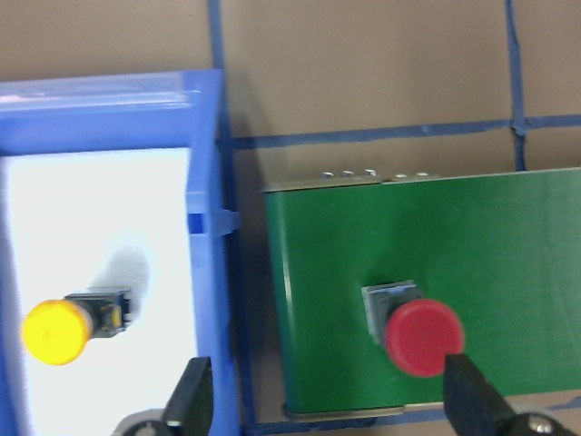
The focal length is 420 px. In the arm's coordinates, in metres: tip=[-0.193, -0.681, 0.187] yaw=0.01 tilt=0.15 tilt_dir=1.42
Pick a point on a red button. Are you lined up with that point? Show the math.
Red button: at (424, 331)
Where the gripper would land: (309, 312)
Offset right in the picture ≈ 0.059 m
Offset up in the picture ≈ -0.002 m
Picture right, in the arm's axes = (cos(yaw), sin(yaw)) = (cos(0.01), sin(0.01)) = (1.000, 0.010)
Picture up, in the arm's axes = (-sin(yaw), cos(yaw)) = (-0.010, 1.000)
Move = offset right × picture right + offset up × picture up = 0.059 × (1.000, 0.010) + (-0.002) × (-0.010, 1.000) = (0.059, -0.001) m
New position = tip + move = (-0.193, -0.681) + (0.059, -0.001) = (-0.134, -0.682) m
Distance to move = √(0.059² + (-0.001)²) = 0.059 m
Lined up (within 0.02 m)? 0.059 ≥ 0.02, so no
